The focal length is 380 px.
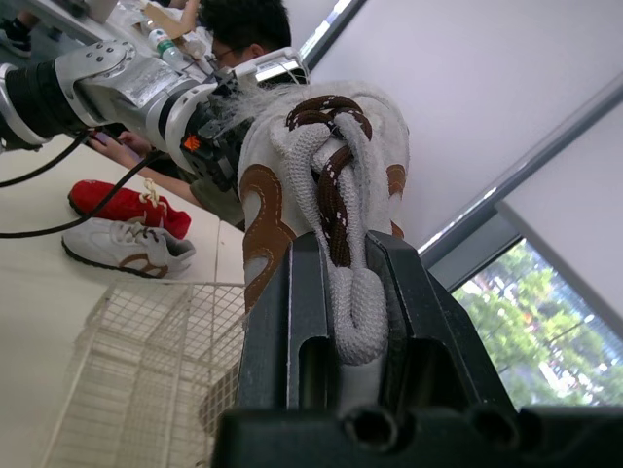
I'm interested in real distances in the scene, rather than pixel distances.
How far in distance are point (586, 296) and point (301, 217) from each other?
876 mm

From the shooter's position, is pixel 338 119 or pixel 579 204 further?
pixel 579 204

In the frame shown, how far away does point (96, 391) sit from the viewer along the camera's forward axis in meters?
0.374

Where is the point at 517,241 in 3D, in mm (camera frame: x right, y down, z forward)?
(524, 13, 965)

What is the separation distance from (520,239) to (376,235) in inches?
39.37

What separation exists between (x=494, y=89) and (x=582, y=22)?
8.39 inches

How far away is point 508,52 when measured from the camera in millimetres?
920

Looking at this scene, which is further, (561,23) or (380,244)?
(561,23)

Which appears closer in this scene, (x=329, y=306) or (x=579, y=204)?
(x=329, y=306)

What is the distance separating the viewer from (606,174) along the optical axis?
776 mm

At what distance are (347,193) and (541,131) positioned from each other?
3.139 feet

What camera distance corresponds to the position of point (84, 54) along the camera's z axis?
30.1 cm

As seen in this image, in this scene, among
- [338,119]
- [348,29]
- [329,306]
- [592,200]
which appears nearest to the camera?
[329,306]

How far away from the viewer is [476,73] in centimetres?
95.8

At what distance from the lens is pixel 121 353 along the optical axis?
0.416 meters

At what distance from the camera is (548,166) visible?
2.770 feet

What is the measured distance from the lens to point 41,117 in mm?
300

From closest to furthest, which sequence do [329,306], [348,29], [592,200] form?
[329,306]
[592,200]
[348,29]

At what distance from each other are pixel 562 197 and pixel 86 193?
2.970ft

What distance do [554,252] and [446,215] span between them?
25.1cm

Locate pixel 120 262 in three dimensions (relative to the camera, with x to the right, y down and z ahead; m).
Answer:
(-0.249, 0.034, 0.489)

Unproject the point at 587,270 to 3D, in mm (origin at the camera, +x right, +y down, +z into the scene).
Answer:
(560, 69, 763)

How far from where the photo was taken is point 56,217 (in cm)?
49.3
